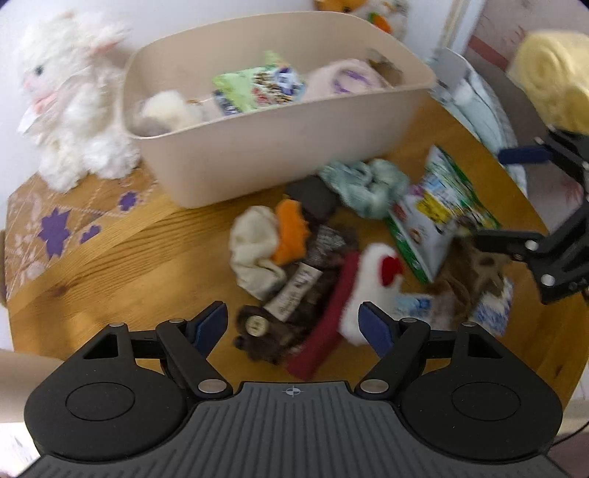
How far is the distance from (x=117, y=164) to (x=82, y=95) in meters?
0.099

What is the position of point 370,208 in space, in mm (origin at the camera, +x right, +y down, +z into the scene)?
(68, -30, 239)

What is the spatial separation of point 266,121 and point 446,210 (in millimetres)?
174

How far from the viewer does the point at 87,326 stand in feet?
0.695

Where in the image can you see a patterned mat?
(55, 228)

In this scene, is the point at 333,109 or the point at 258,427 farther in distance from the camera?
the point at 333,109

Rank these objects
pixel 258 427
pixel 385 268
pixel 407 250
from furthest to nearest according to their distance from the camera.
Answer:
1. pixel 407 250
2. pixel 385 268
3. pixel 258 427

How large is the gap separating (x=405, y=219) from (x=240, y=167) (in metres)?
0.156

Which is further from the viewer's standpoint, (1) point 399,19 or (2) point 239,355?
(1) point 399,19

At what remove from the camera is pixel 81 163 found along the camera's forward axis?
10.06 inches

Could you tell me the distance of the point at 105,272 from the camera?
0.237 meters

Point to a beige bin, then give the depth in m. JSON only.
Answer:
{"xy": [276, 147], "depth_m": 0.218}

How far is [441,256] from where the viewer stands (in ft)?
0.739

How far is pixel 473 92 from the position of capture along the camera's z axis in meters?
0.418

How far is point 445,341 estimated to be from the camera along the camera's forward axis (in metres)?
0.083

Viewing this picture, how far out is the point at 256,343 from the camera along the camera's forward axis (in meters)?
0.189

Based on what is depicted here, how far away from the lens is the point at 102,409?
4.3cm

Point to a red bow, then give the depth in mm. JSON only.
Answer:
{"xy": [390, 270], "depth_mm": 184}

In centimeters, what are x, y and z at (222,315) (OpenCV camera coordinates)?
(-3.4, 3.4, 12.3)

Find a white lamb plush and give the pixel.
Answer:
(74, 110)

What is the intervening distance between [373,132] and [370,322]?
0.657 feet
